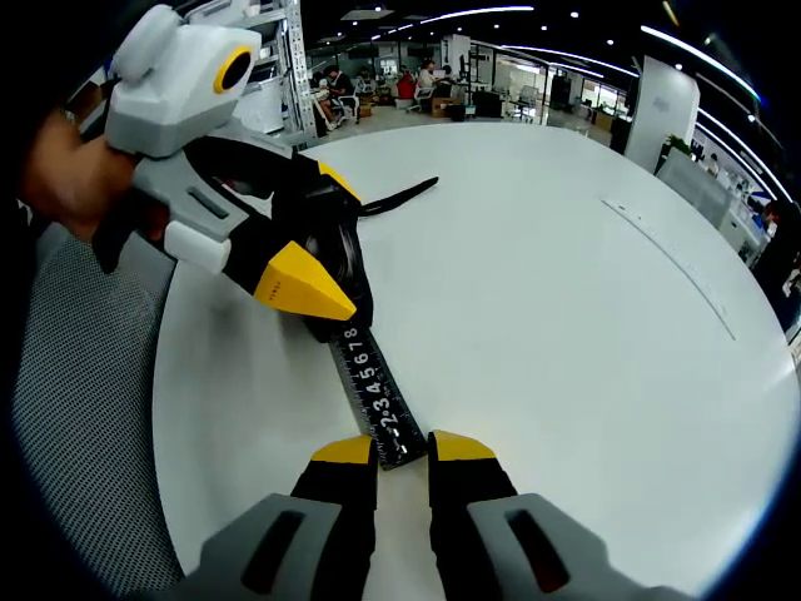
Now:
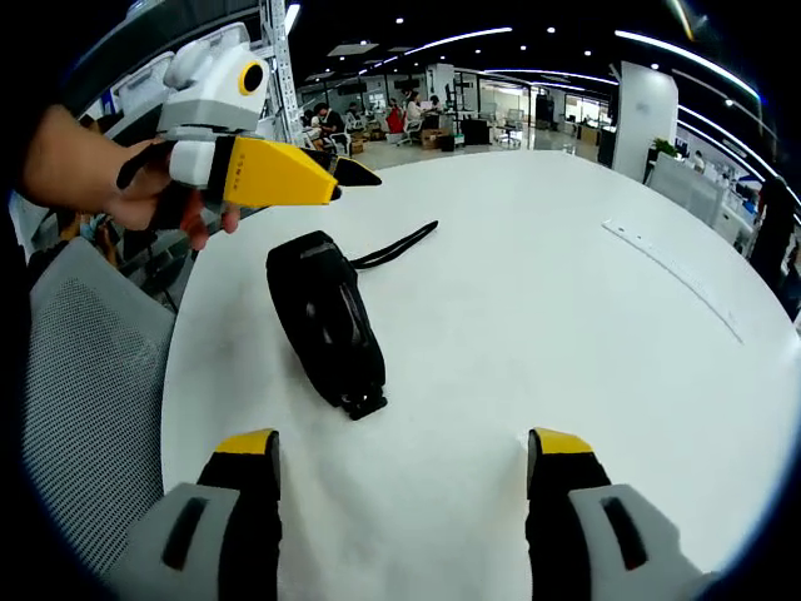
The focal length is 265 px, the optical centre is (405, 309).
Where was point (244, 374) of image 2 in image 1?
[238, 316]
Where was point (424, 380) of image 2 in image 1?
[412, 323]
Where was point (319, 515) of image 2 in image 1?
[299, 453]
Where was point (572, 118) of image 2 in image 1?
[588, 102]
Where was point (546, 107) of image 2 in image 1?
[562, 88]
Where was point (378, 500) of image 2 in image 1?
hidden
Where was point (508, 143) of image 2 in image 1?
[520, 118]
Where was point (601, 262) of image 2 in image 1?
[598, 235]
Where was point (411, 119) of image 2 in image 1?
[422, 87]
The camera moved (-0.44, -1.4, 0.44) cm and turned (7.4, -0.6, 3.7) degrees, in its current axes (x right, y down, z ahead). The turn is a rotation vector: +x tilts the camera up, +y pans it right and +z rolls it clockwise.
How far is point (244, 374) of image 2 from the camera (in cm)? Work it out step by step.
Match in image 1: (238, 316)
Lens distortion: too large to triangulate
Depth by eye: about 17.6 cm
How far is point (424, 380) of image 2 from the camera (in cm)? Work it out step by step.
Match in image 1: (412, 323)
Lens distortion: small
With the camera's turn undone = (412, 323) rotated by (-7.4, 0.6, -3.7) degrees = (417, 357)
Disparity in y = 357 - 380 = -23 px
Pixels from centre = 357 - 309 = 48 px
Depth = (focal length * move down - pixels from centre * move ahead) / disparity = (265 * (-1.4) - 48 * 0.44) / (-23) = (-371 - 21.12) / (-23) = -392.12 / (-23) = 17.0 cm
